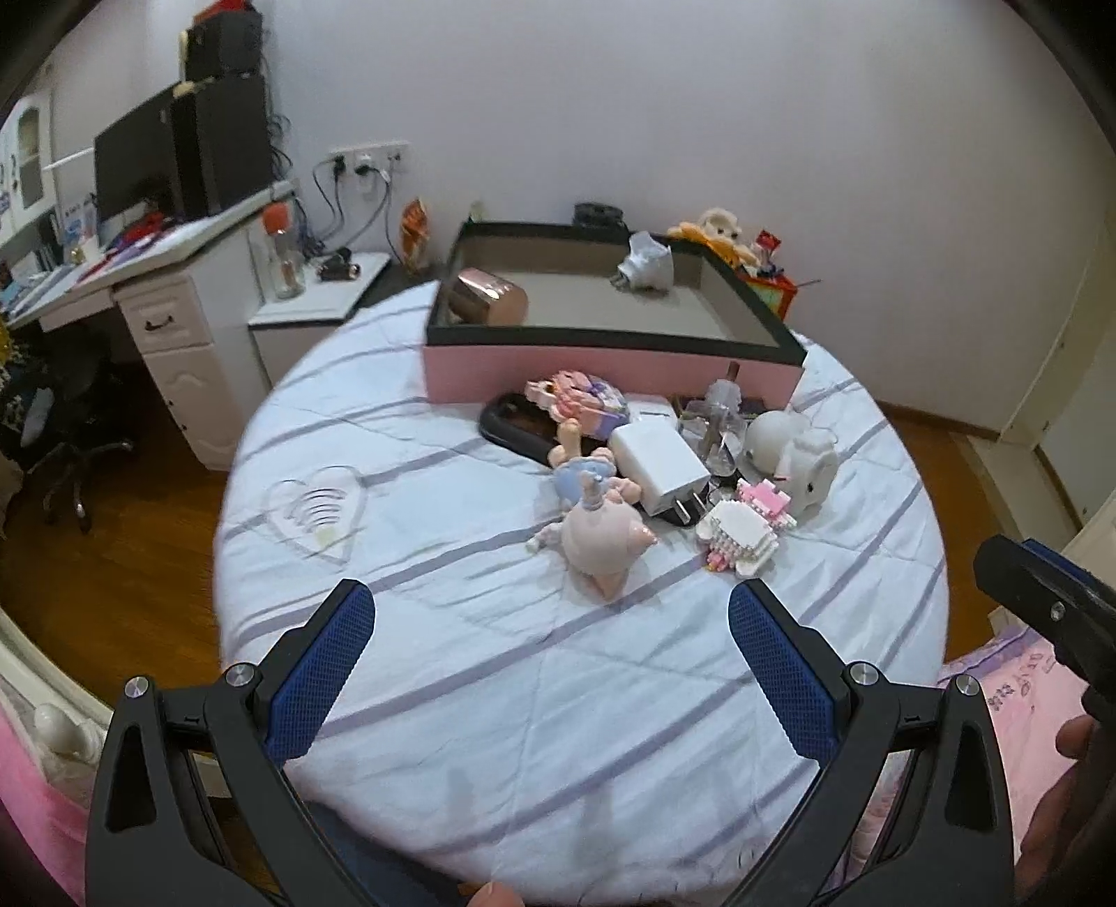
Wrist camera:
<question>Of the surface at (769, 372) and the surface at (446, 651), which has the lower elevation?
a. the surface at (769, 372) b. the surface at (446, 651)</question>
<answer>b</answer>
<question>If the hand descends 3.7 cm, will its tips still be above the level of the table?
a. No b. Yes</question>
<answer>b</answer>
